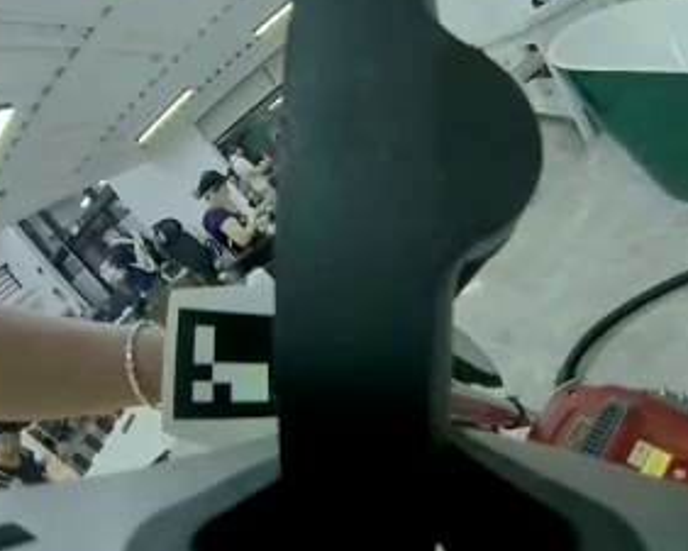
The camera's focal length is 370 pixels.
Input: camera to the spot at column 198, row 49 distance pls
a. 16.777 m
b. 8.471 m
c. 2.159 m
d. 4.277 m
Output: d
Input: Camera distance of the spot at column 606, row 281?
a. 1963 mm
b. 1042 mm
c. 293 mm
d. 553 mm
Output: b
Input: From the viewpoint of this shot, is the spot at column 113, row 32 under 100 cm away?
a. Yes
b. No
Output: b
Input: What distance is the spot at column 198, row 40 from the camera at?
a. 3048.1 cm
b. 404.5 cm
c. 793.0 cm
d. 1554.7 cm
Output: b
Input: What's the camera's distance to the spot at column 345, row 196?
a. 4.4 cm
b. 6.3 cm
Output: b
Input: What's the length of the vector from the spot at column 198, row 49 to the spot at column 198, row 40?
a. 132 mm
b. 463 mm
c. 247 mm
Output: c
